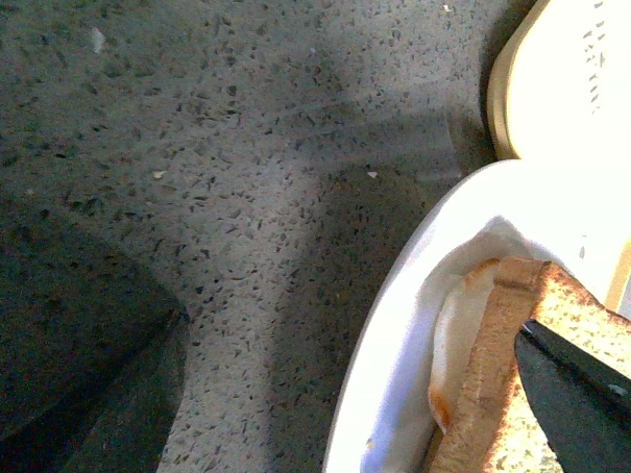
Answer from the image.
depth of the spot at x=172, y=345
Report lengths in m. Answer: Approximately 0.09 m
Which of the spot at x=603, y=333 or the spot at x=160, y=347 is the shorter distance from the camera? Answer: The spot at x=160, y=347
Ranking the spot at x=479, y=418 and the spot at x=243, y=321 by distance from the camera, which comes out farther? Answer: The spot at x=479, y=418
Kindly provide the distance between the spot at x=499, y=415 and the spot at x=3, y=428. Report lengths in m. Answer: Approximately 0.13 m
